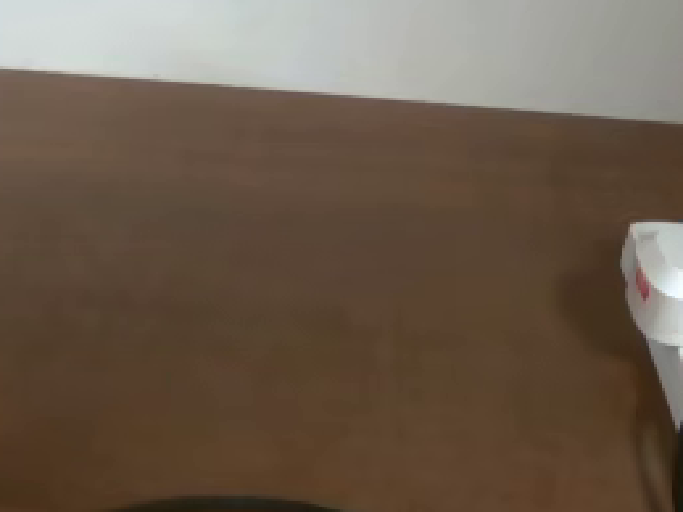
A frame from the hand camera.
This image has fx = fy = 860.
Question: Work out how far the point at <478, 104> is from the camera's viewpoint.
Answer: The camera is 61.9 cm from the point at <478, 104>.

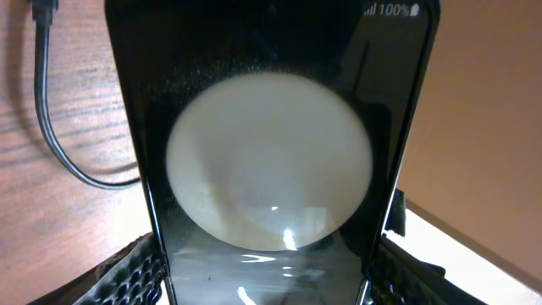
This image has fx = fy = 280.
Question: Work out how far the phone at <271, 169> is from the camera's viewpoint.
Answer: The camera is 7.3 cm from the phone at <271, 169>.

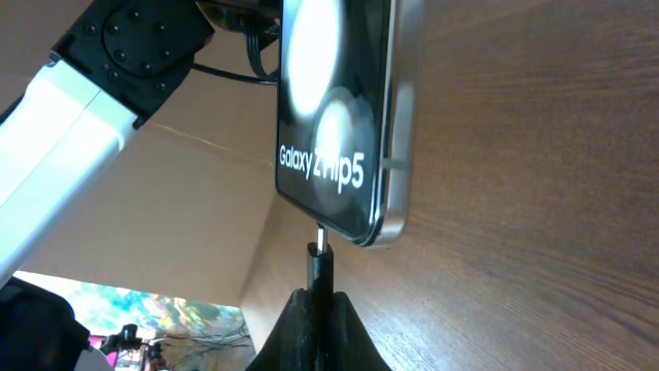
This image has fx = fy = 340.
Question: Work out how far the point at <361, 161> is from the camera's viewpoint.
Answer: The camera is 6.7 cm from the point at <361, 161>.

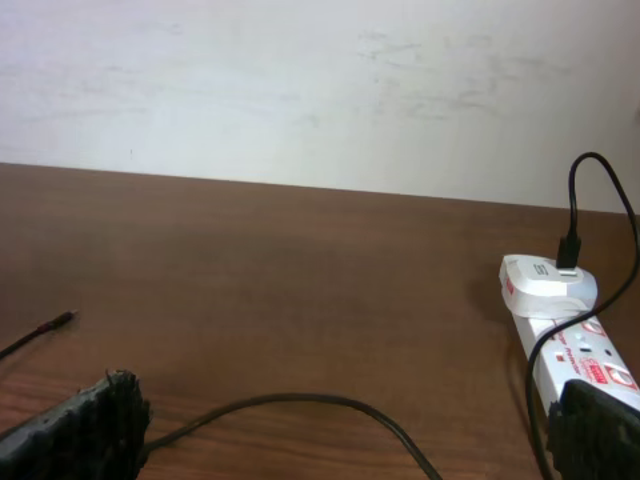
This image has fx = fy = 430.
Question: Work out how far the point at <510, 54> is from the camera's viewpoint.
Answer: The camera is 50.9 cm from the point at <510, 54>.

